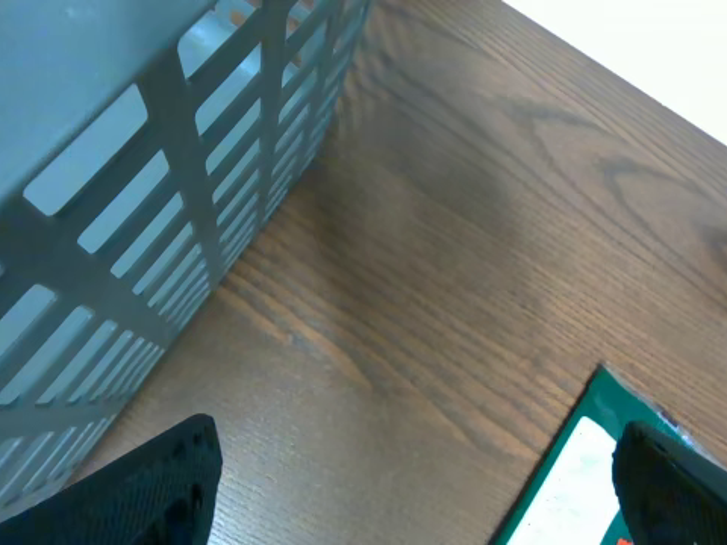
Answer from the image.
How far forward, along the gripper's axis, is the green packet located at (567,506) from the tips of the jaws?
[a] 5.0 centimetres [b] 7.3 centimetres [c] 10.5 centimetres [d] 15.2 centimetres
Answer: d
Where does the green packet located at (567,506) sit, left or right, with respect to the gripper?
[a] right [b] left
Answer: a
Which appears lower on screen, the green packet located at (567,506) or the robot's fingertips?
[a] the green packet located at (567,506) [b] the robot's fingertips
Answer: a
